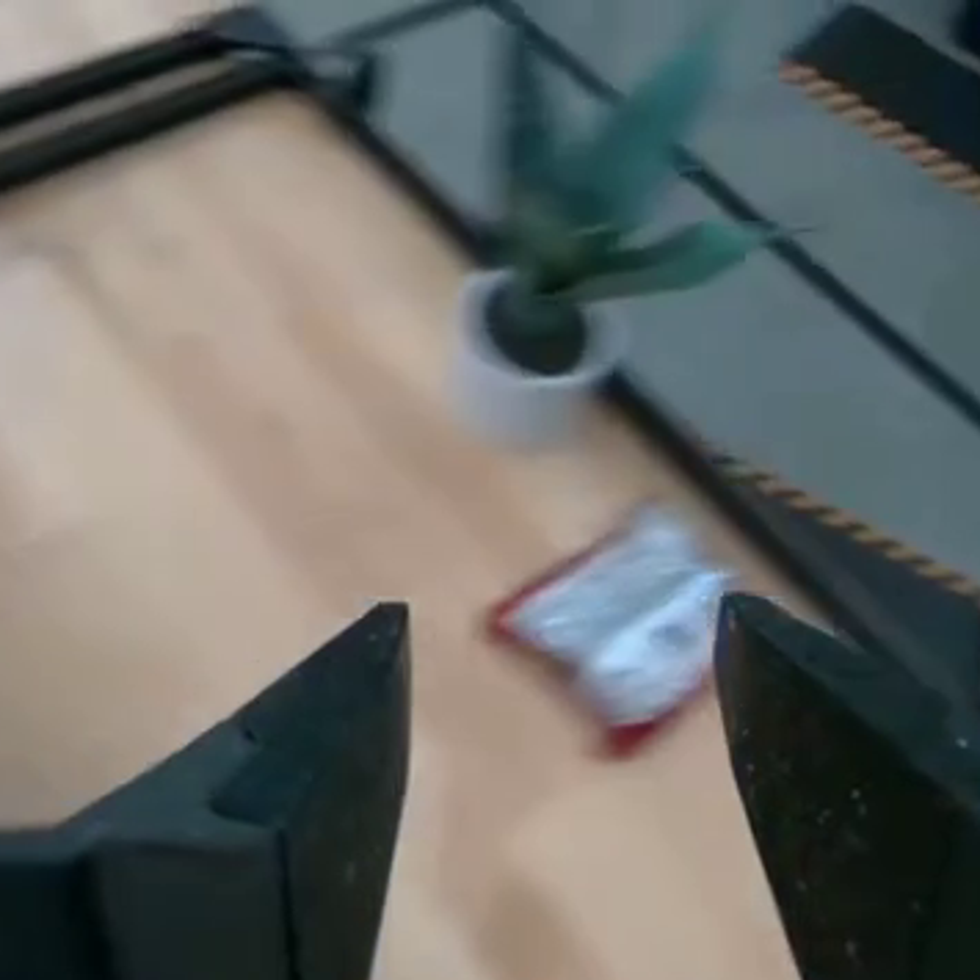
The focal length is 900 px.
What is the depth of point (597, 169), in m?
0.456
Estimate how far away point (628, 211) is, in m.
0.457
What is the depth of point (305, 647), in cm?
50.0
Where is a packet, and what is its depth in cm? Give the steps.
Location: (625, 628)
Endpoints: (576, 561), (699, 684)
Size in the image = sqrt((699 - 576)^2 + (684 - 561)^2) = 174 px
Actual size ≈ 9.8 cm
Distance from the camera = focal length * actual size / size in the image = 900 * 9.8 / 174 = 50.7 cm
